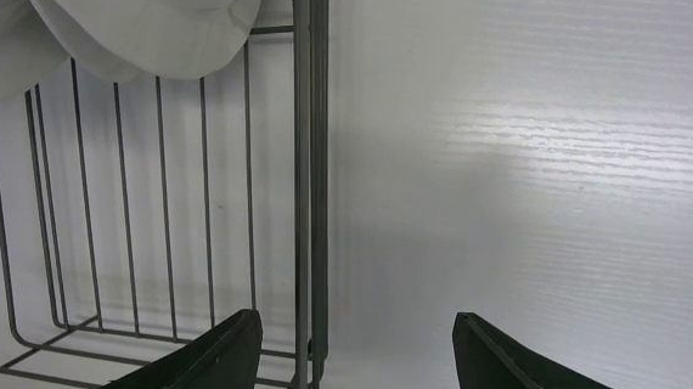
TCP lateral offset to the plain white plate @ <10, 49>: 12.5 centimeters left
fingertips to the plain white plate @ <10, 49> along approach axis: 9.0 centimeters
